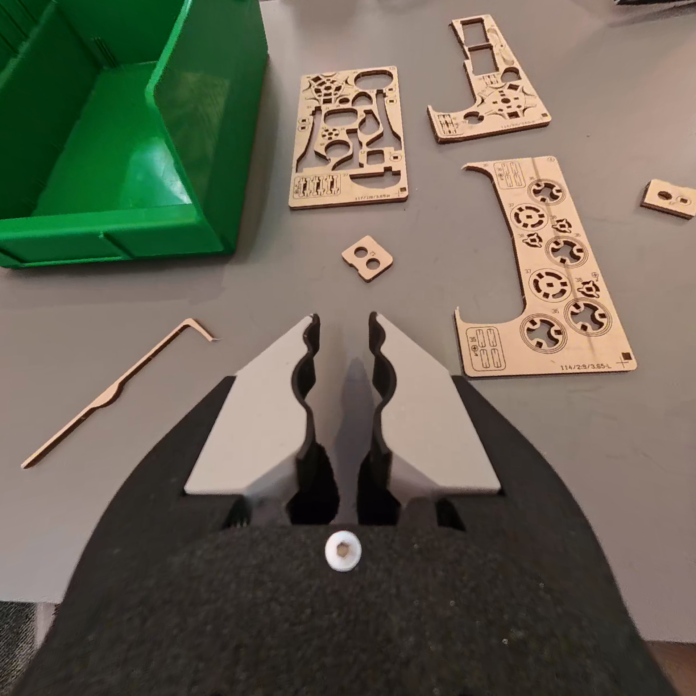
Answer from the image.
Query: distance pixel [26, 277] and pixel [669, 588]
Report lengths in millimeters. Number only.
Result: 431
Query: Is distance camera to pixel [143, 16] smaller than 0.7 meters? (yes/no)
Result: Yes.
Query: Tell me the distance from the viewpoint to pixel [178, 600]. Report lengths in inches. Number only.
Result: 1.7
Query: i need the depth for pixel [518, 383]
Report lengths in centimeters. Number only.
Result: 16.4
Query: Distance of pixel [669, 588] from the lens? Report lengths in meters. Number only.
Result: 0.127
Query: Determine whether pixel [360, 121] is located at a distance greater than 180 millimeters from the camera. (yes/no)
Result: Yes.
